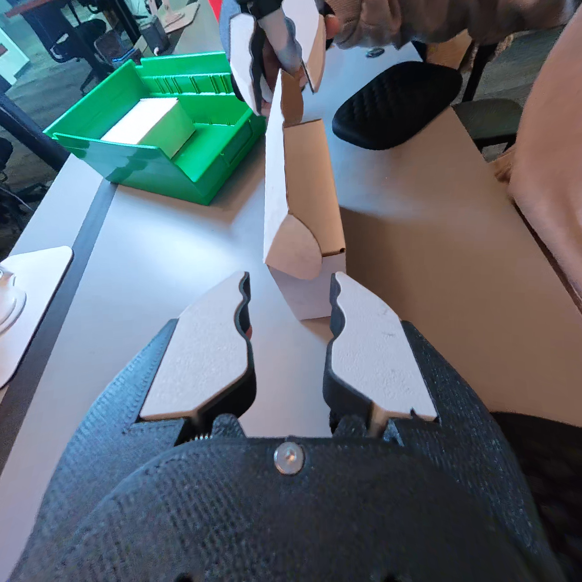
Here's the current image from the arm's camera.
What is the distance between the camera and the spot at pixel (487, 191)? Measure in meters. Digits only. 0.270
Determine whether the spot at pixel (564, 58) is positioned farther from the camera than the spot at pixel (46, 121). No.
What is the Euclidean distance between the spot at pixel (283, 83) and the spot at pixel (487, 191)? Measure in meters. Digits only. 0.242
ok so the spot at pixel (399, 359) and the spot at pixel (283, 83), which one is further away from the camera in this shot spot at pixel (283, 83)
